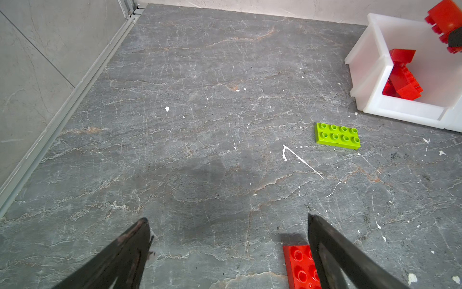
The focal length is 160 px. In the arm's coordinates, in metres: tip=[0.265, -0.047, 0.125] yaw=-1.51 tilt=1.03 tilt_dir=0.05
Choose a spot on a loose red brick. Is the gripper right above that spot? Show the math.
Loose red brick: pixel (298, 265)
Going straight down, the gripper lands at: (226, 239)
Offset right in the image ≈ 0.075 m
Offset up in the image ≈ -0.023 m
Image right, in the arm's axes = (cos(yaw), sin(yaw)) = (cos(-1.51), sin(-1.51)) = (0.061, -0.998)
Image up, in the arm's axes = (-sin(yaw), cos(yaw)) = (0.998, 0.061)
Move = offset right * image right + offset up * image up = 0.075 * (0.061, -0.998) + (-0.023) * (0.998, 0.061) = (-0.018, -0.076) m
Goal = tip + move = (0.265, -0.047) + (-0.018, -0.076) = (0.247, -0.123) m
Length of the move = sqrt((-0.018)^2 + (-0.076)^2) = 0.078 m
Lined up (within 0.02 m)? 0.078 >= 0.02, so no
